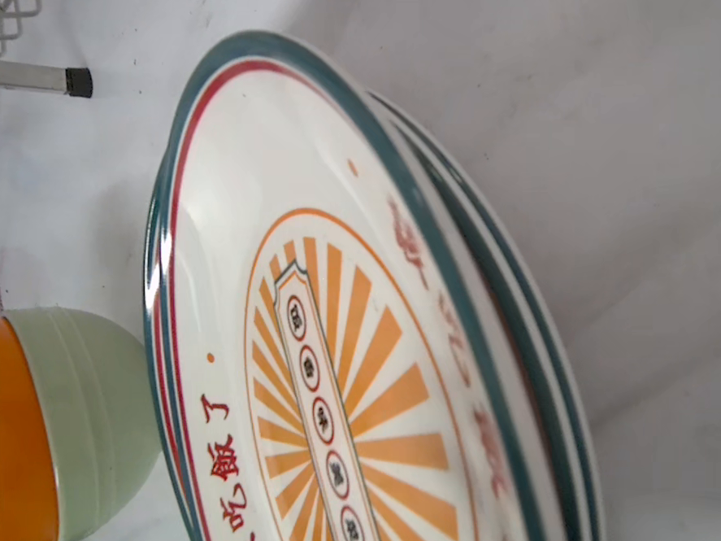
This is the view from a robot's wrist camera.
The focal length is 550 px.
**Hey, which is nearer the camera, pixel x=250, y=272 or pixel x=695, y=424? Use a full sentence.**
Looking at pixel x=250, y=272 and pixel x=695, y=424, the camera sits closer to pixel x=695, y=424.

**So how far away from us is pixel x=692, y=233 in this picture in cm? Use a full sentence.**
The camera is separated from pixel x=692, y=233 by 9.6 cm.

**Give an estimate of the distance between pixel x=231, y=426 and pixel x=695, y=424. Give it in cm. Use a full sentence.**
The Euclidean distance from pixel x=231, y=426 to pixel x=695, y=424 measures 16.8 cm.

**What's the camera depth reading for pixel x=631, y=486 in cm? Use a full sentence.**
The picture puts pixel x=631, y=486 at a depth of 11.4 cm.

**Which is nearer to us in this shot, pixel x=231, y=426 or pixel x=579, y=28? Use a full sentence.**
Between pixel x=231, y=426 and pixel x=579, y=28, the one that comes first in depth is pixel x=579, y=28.

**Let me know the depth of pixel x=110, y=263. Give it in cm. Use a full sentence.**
From the lens, pixel x=110, y=263 is about 36.6 cm away.

